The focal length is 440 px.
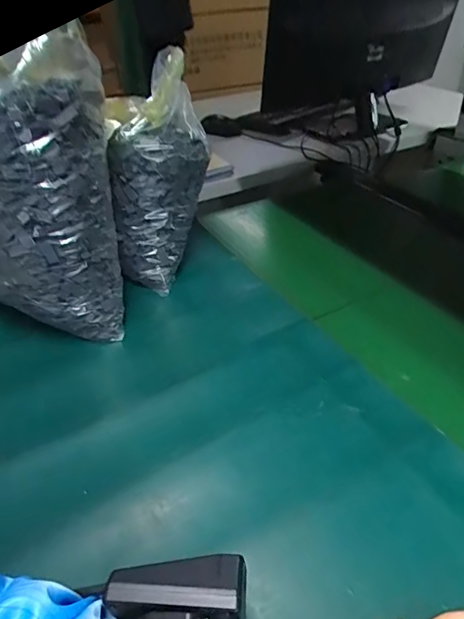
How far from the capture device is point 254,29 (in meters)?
1.020

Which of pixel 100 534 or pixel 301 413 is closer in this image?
pixel 100 534

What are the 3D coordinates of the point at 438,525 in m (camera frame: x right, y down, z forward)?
(0.139, 0.145, 0.297)

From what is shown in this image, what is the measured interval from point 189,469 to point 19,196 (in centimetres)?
27.1

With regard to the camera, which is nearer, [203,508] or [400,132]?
[203,508]

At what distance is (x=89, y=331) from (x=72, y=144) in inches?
7.11

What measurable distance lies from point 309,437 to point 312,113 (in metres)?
0.821

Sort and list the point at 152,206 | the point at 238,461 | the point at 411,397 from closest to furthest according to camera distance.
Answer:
the point at 238,461
the point at 411,397
the point at 152,206

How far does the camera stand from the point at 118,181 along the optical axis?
480 mm

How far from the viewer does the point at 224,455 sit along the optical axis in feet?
1.166

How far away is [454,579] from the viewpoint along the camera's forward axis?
10.73 inches

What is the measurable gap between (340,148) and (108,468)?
843 millimetres

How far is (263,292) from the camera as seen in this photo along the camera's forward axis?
1.691ft

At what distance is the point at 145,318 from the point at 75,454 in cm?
17.3

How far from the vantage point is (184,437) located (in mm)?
369

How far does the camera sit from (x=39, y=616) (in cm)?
19.9

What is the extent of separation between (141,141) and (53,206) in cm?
13.4

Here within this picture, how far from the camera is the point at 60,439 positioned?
370 mm

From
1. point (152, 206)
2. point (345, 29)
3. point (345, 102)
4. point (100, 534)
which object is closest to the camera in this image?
point (100, 534)

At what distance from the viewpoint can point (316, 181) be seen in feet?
2.597

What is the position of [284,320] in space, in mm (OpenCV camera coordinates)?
(56, 12, 474)

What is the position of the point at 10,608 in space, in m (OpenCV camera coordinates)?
(-0.099, 0.133, 0.197)

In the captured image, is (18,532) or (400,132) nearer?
(18,532)
